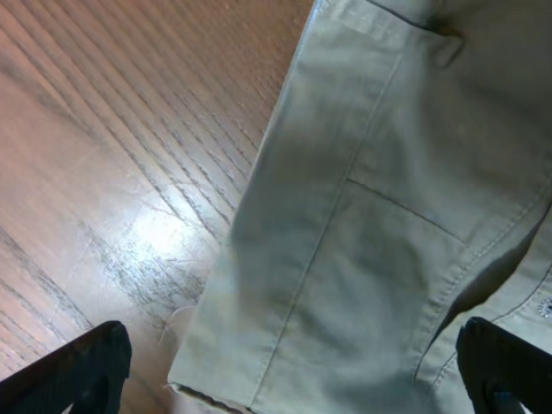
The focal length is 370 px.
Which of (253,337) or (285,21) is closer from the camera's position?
(285,21)

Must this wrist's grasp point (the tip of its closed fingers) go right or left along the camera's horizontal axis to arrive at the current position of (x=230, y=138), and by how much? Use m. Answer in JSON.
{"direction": "left", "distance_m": 0.025}

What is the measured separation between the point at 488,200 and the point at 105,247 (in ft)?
0.61

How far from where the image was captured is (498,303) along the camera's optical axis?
179 millimetres

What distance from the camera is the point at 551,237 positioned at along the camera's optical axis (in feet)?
0.57

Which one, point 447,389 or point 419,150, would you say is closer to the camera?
point 419,150

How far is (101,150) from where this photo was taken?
0.581ft

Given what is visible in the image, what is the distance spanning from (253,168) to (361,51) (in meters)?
0.07

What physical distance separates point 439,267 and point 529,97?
88mm

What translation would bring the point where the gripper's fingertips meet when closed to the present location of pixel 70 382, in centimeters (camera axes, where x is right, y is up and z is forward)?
(-4.3, 0.0, -2.2)

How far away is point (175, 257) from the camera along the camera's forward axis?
0.18 metres

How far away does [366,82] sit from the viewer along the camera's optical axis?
16.6 centimetres

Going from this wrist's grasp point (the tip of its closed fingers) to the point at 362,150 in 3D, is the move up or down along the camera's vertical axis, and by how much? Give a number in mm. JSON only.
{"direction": "up", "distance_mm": 60}

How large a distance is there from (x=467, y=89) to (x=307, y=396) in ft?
0.56

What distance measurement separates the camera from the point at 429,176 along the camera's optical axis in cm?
17.0

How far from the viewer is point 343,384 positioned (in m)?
0.19

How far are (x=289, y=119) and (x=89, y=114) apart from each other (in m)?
0.09

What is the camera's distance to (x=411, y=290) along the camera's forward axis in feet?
0.59

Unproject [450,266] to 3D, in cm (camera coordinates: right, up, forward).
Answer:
(8.5, -2.9, 17.7)

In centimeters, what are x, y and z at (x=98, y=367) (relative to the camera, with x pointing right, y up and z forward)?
(-3.8, -3.5, 8.2)

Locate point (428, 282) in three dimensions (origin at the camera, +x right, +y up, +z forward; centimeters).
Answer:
(7.5, -3.7, 17.9)

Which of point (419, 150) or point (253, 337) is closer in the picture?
point (419, 150)

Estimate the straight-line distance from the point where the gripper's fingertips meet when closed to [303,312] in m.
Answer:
0.09

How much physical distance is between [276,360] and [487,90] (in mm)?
164

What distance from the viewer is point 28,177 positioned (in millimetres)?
181
